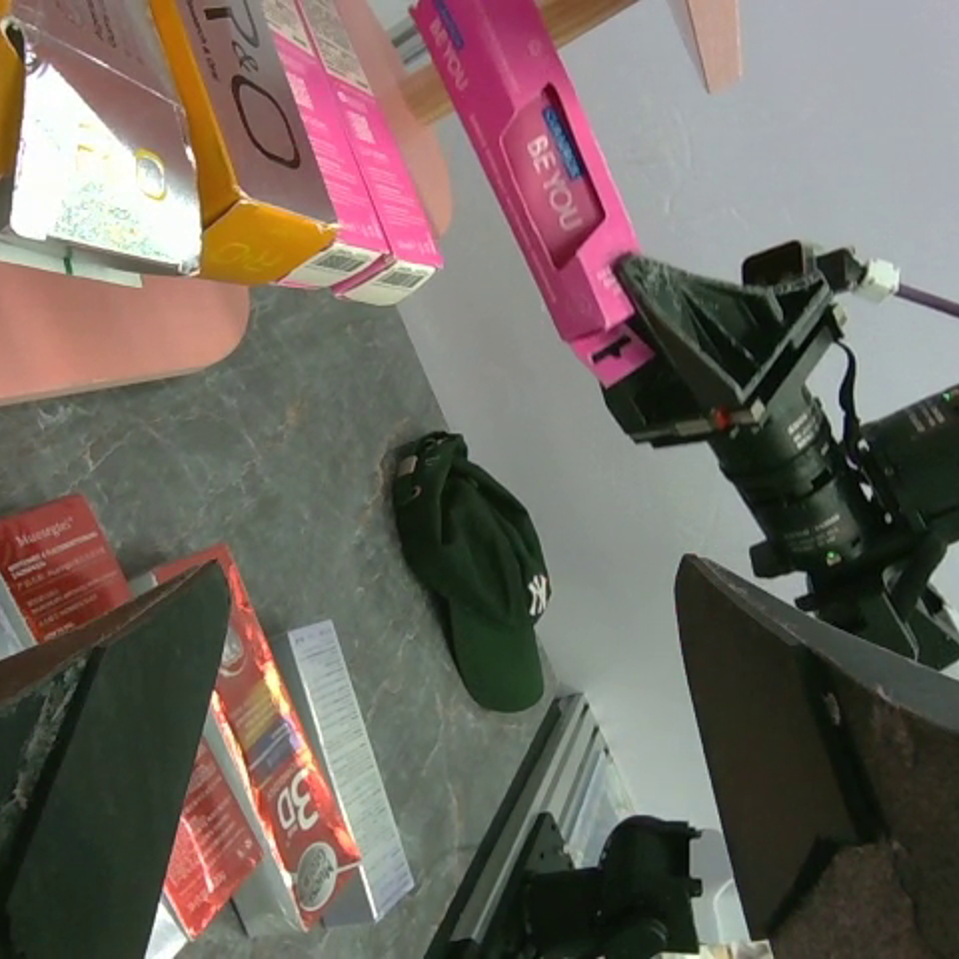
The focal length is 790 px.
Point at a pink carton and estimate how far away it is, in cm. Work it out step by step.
Pixel: (494, 54)
Opposite edges: (499, 200), (601, 152)
Size in the image = sqrt((601 - 499)^2 + (200 - 152)^2) = 113 px
Physical size ≈ 4.7 cm
Distance from the camera = focal length * physical size / size in the image = 790 * 4.7 / 113 = 32.9 cm
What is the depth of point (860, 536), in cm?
40.4
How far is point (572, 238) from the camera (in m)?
0.338
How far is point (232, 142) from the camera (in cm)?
19.4
